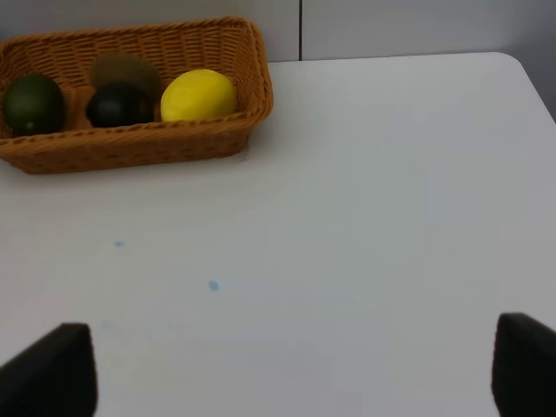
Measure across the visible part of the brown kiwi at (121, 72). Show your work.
True span ~ 8.1 cm
Endpoints: (92, 66), (159, 81)
Span in pixels = sqrt((159 - 92)**2 + (81 - 66)**2) = 69 px
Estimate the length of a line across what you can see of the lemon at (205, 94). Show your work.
True span ~ 7.3 cm
Endpoints: (163, 96), (235, 93)
Span in pixels = sqrt((235 - 163)**2 + (96 - 93)**2) = 72 px
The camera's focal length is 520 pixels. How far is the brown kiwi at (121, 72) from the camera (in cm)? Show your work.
Distance = focal length * true span / span in pixels = 520 * 8.1 / 69 = 61.0 cm
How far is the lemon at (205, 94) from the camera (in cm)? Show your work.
Distance = focal length * true span / span in pixels = 520 * 7.3 / 72 = 52.7 cm
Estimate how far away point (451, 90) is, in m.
0.62
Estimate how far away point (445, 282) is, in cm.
44.3
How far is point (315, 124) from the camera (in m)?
0.59
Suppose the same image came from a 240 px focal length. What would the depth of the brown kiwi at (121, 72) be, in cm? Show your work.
Distance = focal length * true span / span in pixels = 240 * 8.1 / 69 = 28.2 cm
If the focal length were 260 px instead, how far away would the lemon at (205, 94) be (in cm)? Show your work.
Distance = focal length * true span / span in pixels = 260 * 7.3 / 72 = 26.4 cm
